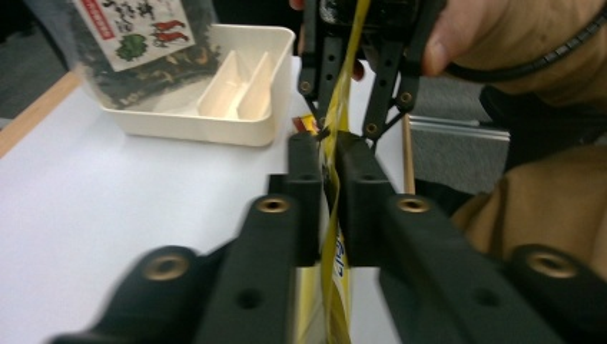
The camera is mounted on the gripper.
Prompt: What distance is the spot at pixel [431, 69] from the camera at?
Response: 15.4cm

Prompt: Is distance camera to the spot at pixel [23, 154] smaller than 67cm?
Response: yep

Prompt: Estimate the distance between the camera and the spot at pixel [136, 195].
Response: 35.3cm

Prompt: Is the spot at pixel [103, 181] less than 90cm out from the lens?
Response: yep

